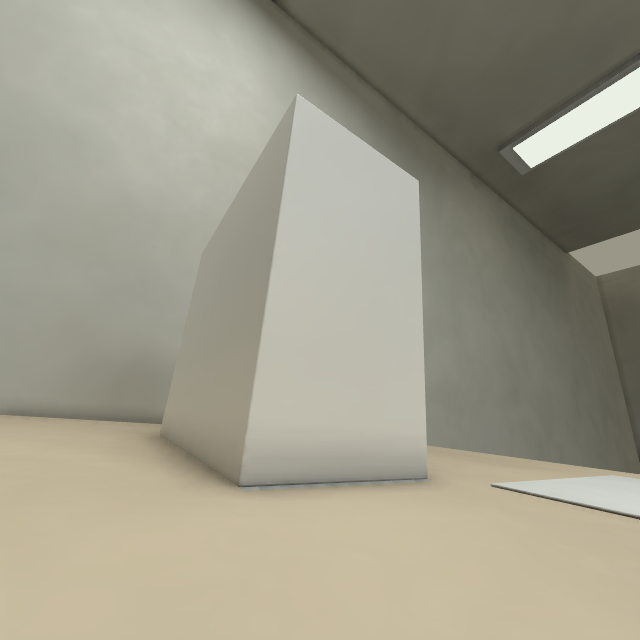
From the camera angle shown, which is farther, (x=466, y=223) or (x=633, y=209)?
(x=633, y=209)

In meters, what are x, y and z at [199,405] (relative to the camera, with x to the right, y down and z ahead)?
(-0.140, 0.099, 0.346)

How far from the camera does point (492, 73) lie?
178.6 centimetres

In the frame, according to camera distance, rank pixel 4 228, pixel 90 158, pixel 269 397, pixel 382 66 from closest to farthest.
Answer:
pixel 269 397
pixel 4 228
pixel 90 158
pixel 382 66

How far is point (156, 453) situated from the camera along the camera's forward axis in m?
0.320

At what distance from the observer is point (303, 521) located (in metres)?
0.147

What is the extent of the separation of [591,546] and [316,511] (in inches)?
5.37

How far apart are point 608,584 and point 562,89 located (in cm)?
268.4

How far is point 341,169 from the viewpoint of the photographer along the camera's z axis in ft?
1.098

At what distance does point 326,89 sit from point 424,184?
2.752 ft

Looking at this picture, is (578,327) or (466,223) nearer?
(466,223)

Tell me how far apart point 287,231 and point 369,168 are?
0.541 ft

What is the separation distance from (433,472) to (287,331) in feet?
0.847

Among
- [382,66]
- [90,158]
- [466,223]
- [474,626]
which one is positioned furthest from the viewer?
[466,223]

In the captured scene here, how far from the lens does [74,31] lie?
0.975 meters

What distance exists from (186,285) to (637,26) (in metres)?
2.556

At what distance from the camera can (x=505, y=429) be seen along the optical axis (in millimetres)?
1889

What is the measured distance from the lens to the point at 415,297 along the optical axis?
358 mm

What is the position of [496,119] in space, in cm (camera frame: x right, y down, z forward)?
(120.8, -137.2, 204.5)

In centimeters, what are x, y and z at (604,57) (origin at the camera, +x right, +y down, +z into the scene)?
(158.9, -146.6, 166.8)

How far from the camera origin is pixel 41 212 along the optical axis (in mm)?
821

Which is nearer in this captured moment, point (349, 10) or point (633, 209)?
point (349, 10)

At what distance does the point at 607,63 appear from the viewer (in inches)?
66.68
